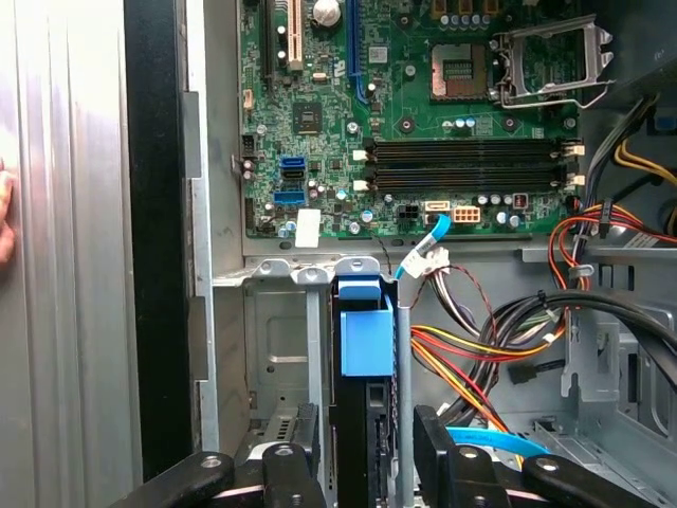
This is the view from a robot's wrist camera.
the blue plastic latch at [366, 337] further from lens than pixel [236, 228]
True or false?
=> False.
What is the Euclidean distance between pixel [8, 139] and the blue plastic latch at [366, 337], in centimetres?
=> My estimate is 33.4 centimetres.
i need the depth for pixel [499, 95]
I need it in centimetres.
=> Pixel [499, 95] sits about 29.7 centimetres away.
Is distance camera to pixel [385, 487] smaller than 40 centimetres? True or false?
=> True.
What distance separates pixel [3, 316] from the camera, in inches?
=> About 12.8 inches.
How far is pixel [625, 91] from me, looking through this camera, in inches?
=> It's about 10.7 inches away.
